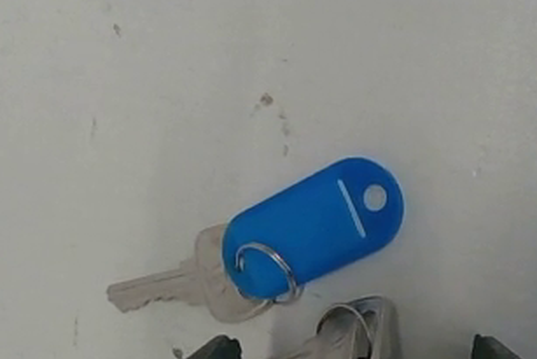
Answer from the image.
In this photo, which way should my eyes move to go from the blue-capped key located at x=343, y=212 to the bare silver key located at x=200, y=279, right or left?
Left.

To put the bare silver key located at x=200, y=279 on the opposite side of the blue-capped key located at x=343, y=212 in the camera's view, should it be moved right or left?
Right.

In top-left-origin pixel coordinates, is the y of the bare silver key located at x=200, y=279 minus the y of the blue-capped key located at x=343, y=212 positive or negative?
Positive.

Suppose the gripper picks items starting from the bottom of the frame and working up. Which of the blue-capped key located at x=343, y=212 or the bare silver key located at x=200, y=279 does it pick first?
The bare silver key.

